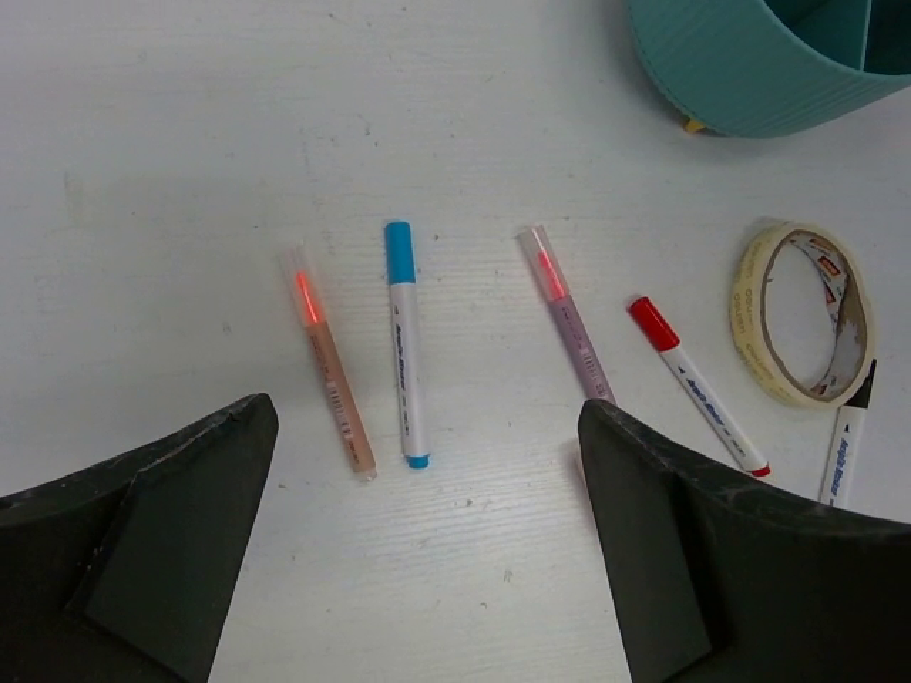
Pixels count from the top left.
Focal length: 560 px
**Question:** How much do the fingers need to go left or right to get in line with the organizer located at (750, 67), in mm? Count right as positive.
**Answer:** 136

**Question:** If I wanted my jaws lined up with the orange pen located at (299, 276), how far would I slide sideways, in mm? Positive means right.
**Answer:** -66

**Question:** In which lateral direction, left or right, does the pink pen located at (533, 238) sit relative to the gripper?
**Answer:** right

**Question:** gripper pushed 63 millimeters where it points... still short of the pink pen located at (533, 238)?
**Answer:** yes

